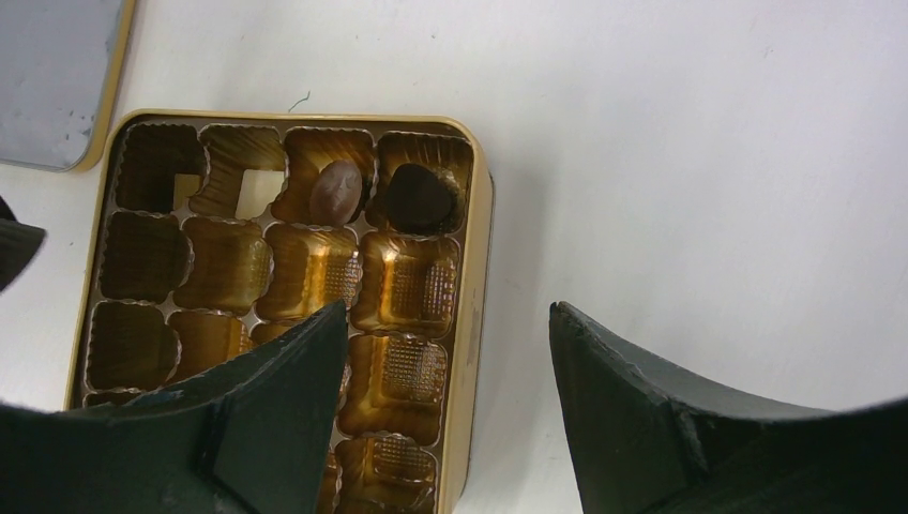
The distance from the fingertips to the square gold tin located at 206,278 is 13.4 centimeters.
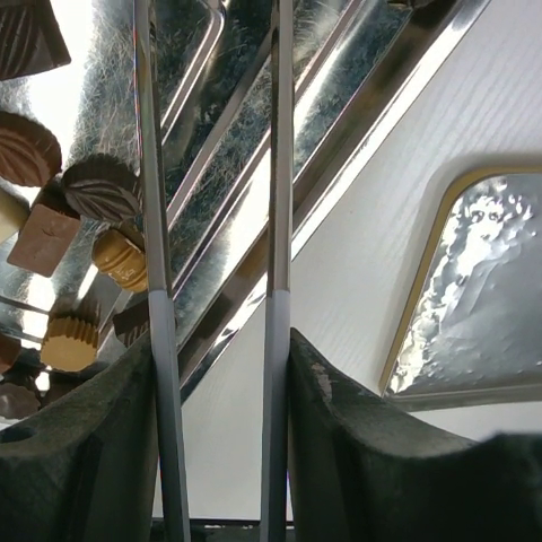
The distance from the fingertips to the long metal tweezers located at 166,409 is 3.7 centimeters.
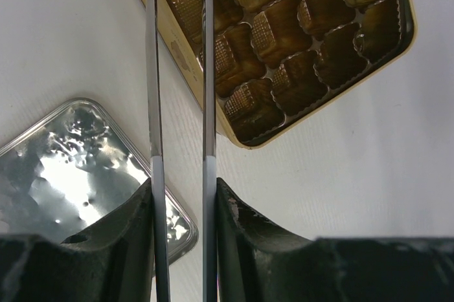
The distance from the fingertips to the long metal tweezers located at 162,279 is 5.0 centimeters.
